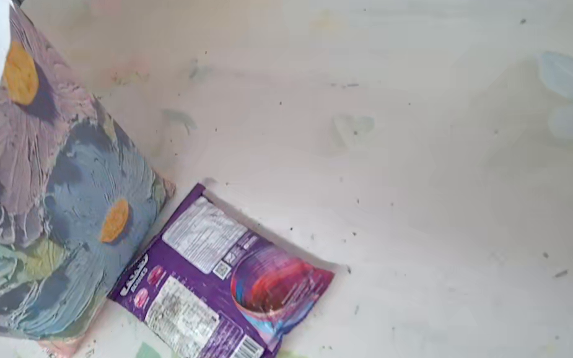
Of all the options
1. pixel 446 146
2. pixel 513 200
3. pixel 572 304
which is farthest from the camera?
pixel 446 146

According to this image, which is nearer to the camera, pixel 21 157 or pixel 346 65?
pixel 21 157

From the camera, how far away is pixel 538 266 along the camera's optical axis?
361mm

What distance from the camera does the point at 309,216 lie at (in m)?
0.398

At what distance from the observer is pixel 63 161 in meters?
0.221

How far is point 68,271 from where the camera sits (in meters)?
0.262

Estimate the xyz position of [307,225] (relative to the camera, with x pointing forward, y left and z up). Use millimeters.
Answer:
(394, -14, -40)

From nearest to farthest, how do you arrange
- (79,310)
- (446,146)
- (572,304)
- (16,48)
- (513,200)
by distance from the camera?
1. (16,48)
2. (79,310)
3. (572,304)
4. (513,200)
5. (446,146)

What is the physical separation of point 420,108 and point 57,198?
33.3 cm

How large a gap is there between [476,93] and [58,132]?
0.361m

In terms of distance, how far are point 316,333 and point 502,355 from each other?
0.119 m

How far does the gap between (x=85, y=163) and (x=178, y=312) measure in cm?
15.4

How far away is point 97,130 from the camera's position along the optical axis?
0.257 m

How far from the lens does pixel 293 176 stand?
419 mm

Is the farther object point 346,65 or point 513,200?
point 346,65

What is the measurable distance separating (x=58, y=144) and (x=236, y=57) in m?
0.314

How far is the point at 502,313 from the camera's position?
1.141 ft

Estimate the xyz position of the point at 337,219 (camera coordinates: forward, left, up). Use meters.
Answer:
(0.394, -0.039, -0.035)

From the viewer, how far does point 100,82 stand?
20.44 inches

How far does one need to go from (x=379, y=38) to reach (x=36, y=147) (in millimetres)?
375

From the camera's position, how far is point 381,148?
16.58 inches

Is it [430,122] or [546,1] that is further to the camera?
[546,1]

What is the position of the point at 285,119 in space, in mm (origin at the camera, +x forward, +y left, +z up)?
(450, 7, 56)
